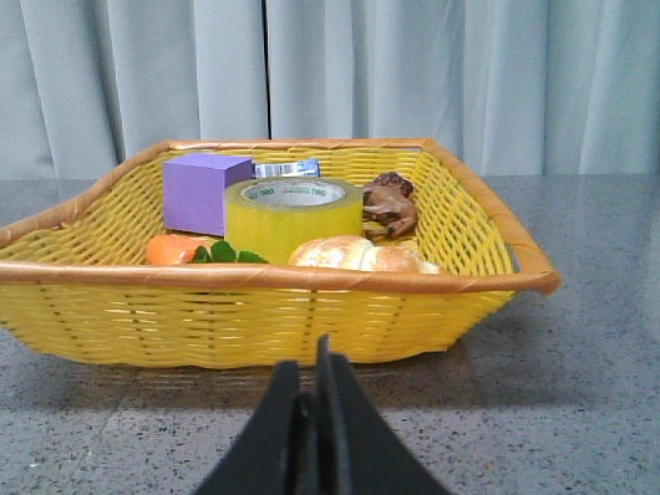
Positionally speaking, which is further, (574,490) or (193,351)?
(193,351)

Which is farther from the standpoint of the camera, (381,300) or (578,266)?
(578,266)

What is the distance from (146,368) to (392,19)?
1.684 ft

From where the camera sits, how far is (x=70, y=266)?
0.263 metres

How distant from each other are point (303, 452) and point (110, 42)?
748 millimetres

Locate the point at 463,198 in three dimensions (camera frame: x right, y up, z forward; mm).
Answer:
(93, 34, 430)

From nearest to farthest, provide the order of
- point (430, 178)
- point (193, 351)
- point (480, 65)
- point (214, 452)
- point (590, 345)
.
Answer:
point (214, 452)
point (193, 351)
point (590, 345)
point (430, 178)
point (480, 65)

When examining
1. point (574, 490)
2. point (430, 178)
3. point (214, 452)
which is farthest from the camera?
point (430, 178)

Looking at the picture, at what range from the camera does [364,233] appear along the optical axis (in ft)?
1.705

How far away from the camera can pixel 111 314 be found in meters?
0.278

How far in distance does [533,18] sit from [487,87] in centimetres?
8.7

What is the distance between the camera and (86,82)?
2.416 ft

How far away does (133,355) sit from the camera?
0.299 meters

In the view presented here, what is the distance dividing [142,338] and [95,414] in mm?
49

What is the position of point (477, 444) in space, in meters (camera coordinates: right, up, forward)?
(0.065, -0.088, 0.279)

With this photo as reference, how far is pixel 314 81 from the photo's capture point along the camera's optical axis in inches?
29.15

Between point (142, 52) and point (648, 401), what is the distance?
0.645m

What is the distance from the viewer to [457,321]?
0.968 ft

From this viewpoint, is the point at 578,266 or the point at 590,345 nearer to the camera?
the point at 590,345

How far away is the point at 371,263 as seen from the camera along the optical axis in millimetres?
326

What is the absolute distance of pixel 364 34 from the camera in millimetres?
724

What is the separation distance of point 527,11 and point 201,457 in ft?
2.030

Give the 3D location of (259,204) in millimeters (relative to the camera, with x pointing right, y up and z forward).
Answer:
(-51, 31, 441)
